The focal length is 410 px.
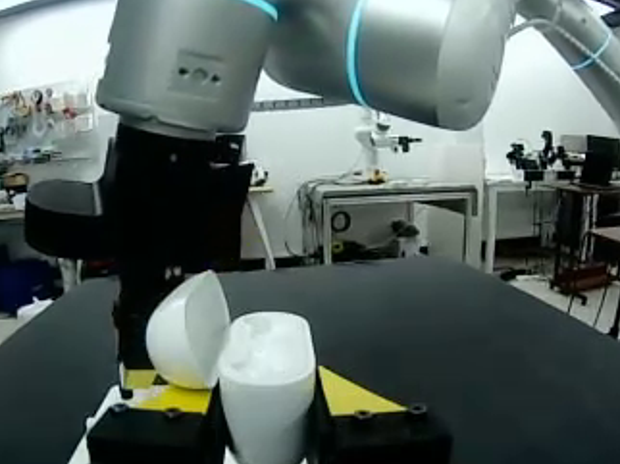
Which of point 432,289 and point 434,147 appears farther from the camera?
point 434,147

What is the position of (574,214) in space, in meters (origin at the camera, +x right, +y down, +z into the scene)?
(2.292, -0.128, 2.969)

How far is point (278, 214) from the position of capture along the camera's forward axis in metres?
3.102

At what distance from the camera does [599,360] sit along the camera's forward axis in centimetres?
31.7

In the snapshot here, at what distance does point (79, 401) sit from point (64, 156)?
123.91 inches

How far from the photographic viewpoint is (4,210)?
2.220 meters

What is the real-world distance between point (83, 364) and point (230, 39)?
346 mm

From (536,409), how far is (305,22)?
32.7cm

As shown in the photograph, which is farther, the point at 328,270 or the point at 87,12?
the point at 87,12

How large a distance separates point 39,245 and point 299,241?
2.981 m

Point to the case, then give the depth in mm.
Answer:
(266, 395), 93 mm

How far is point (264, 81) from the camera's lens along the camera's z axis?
115.17 inches

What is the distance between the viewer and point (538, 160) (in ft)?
9.049

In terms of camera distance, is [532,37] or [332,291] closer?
[332,291]

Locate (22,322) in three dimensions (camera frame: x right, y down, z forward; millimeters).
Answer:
(-1661, 549, 1896)

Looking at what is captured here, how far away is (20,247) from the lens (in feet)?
8.670

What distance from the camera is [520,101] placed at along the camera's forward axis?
3.246 meters

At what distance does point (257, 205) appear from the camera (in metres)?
2.790
